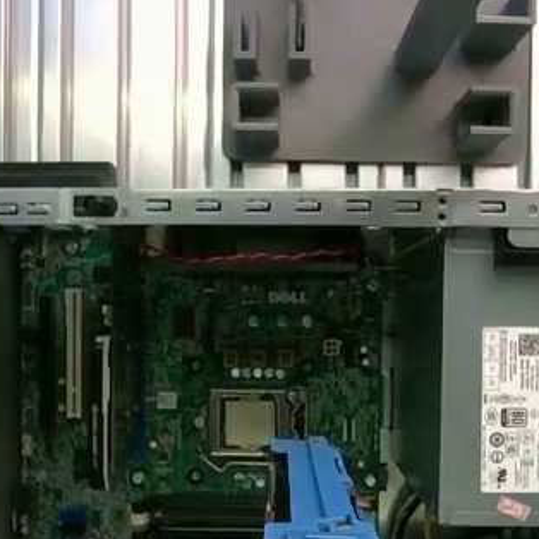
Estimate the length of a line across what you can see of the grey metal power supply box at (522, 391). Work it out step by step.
Physical size ≈ 13.4 cm
Edge pixels: (522, 230), (522, 520)
Size in the image = 520 − 230 = 290 px
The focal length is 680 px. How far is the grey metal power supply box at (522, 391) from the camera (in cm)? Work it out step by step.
Distance = focal length × physical size ÷ size in the image = 680 × 13.4 ÷ 290 = 31.4 cm
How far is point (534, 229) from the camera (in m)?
0.301
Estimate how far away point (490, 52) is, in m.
0.455
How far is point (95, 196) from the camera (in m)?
0.299
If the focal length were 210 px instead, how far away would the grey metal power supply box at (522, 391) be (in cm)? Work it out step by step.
Distance = focal length × physical size ÷ size in the image = 210 × 13.4 ÷ 290 = 9.7 cm
